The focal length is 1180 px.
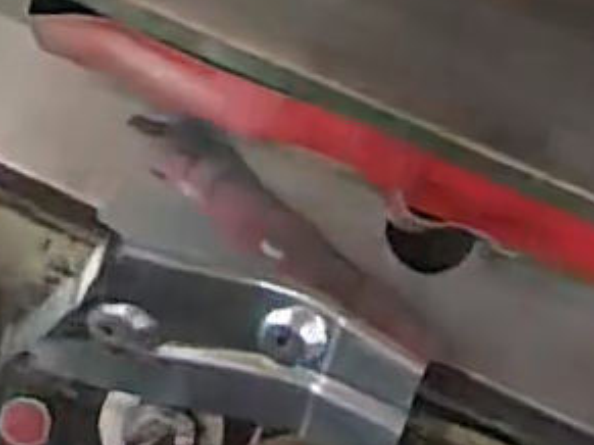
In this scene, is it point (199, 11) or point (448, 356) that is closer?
point (199, 11)

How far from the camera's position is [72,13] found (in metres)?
0.573

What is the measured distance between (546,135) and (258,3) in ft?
0.485

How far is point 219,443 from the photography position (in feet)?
2.149

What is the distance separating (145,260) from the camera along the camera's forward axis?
0.595 metres

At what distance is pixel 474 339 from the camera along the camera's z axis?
637 mm

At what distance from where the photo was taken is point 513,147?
1.812 feet

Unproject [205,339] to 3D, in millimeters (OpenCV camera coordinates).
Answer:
(-48, 62, 620)

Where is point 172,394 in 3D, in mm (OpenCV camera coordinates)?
(-69, 95, 651)

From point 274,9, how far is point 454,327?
0.199 metres

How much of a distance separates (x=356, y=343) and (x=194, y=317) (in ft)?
0.278

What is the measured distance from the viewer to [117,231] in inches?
23.18

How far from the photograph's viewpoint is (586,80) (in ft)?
1.755

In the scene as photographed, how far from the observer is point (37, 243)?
650mm

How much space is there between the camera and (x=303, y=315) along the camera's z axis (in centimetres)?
62.4

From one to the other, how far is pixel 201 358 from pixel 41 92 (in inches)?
8.83

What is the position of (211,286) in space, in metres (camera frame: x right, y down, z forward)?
(-0.044, 0.033, 0.609)

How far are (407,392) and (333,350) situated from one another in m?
0.044

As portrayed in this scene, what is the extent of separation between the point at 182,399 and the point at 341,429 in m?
0.090

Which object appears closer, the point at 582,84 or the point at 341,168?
the point at 582,84

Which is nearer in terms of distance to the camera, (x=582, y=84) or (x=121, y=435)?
(x=582, y=84)
